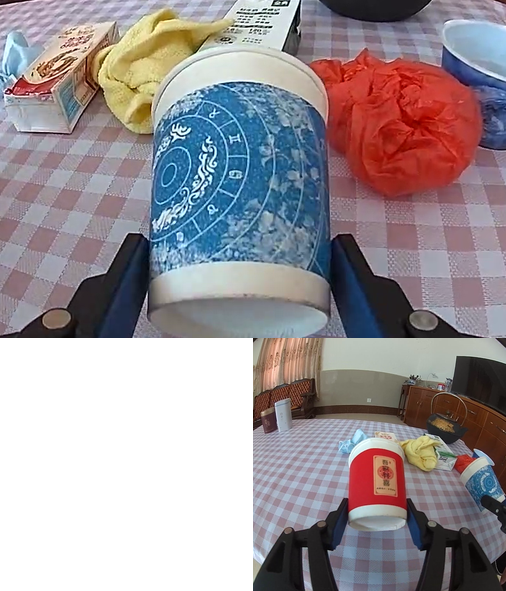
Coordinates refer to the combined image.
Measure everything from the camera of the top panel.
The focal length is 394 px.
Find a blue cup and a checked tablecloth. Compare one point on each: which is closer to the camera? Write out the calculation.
Blue cup: at (240, 192), depth ≈ 10.0 cm
Checked tablecloth: at (458, 276), depth ≈ 14.3 cm
Compare the depths: 10.0 < 14.3
Answer: blue cup
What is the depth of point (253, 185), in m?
0.101
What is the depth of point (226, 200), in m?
0.099
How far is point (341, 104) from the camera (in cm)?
18.8
